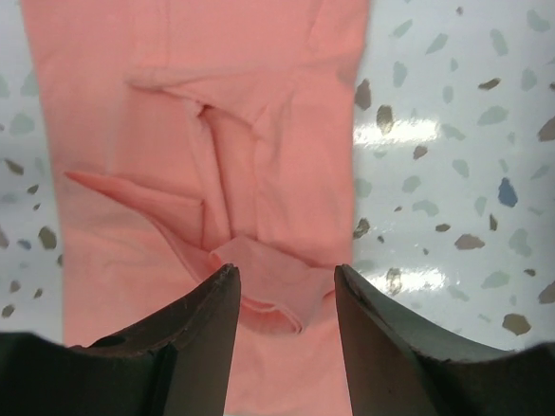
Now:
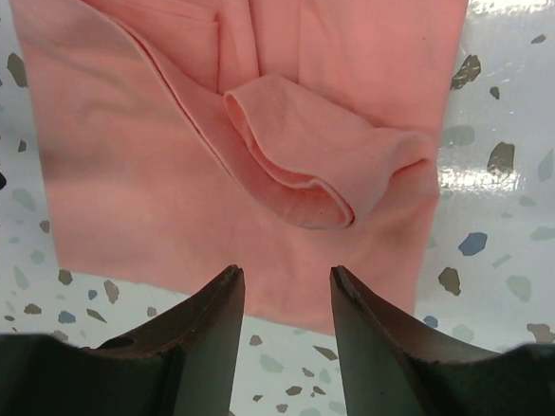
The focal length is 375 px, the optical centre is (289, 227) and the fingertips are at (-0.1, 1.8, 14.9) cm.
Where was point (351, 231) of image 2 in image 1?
[301, 338]
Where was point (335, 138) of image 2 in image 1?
[285, 278]
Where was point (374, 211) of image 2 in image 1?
[314, 323]
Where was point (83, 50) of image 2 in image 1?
[112, 229]
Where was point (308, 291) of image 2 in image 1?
[276, 387]
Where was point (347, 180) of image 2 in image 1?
[296, 304]
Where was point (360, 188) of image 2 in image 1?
[304, 308]
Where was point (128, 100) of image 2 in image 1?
[140, 258]
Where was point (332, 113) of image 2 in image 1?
[282, 259]
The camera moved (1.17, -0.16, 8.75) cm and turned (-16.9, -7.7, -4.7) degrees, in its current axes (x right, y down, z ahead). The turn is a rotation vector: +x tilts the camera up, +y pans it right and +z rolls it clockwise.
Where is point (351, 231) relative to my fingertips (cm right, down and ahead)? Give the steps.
In image 1: (301, 338)
Lens distortion: small
Corrected for the turn = (301, 338) rotated by (16.9, 7.7, 4.7) degrees = (346, 228)
Disparity in x = 346 − 351 = -5 px, too small to triangulate
Depth by eye ≈ 18.6 cm
Right of the camera = (x − centre x) × depth ÷ focal length = (351 − 289) × 18.6 ÷ 375 = 3.1 cm
Down from the camera = (y − centre y) × depth ÷ focal length = (231 − 227) × 18.6 ÷ 375 = 0.2 cm
Offset = (right, down, depth) − fingertips = (3.1, 0.2, 18.6) − (-0.1, 1.8, 14.9) = (3.2, -1.6, 3.7) cm
Would the fingertips close on that exact spot? no
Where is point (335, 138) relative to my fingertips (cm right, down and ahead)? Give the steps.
In image 1: (285, 278)
Lens distortion: small
Corrected for the turn = (285, 278) rotated by (16.9, 7.7, 4.7) degrees = (336, 168)
Disparity in y = 168 − 138 = 30 px
Pixels from centre = 168 − 227 = -59 px
Depth = (focal length × move down − pixels from centre × move ahead) ÷ disparity = (375 × (-0.16) − (-59) × 8.75) ÷ 30 = (-60 − (-516.25)) ÷ 30 = 456.25 ÷ 30 = 15.2 cm
Right of the camera = (x − centre x) × depth ÷ focal length = (335 − 289) × 15.2 ÷ 375 = 1.9 cm
Down from the camera = (y − centre y) × depth ÷ focal length = (138 − 227) × 15.2 ÷ 375 = -3.6 cm
Offset = (right, down, depth) − fingertips = (1.9, -3.6, 15.2) − (-0.1, 1.8, 14.9) = (2.0, -5.4, 0.3) cm
Would the fingertips close on that exact spot? no
